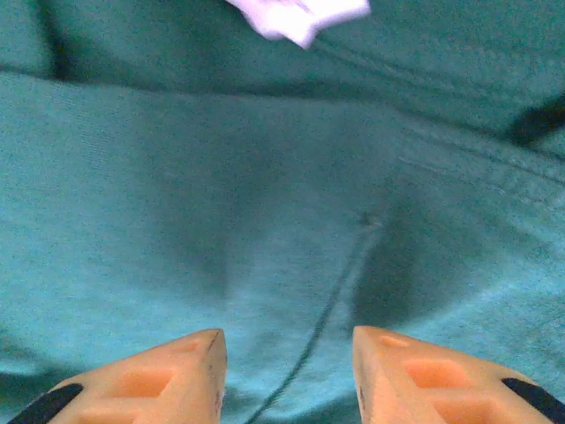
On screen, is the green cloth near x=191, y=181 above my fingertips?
Yes.

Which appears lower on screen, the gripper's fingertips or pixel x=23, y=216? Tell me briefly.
The gripper's fingertips are lower in the 2D image.

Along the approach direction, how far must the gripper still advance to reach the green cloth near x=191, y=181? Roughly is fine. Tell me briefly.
The green cloth: 2 cm.

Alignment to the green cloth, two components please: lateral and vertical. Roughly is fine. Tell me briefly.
3 cm left and 4 cm up should do it.

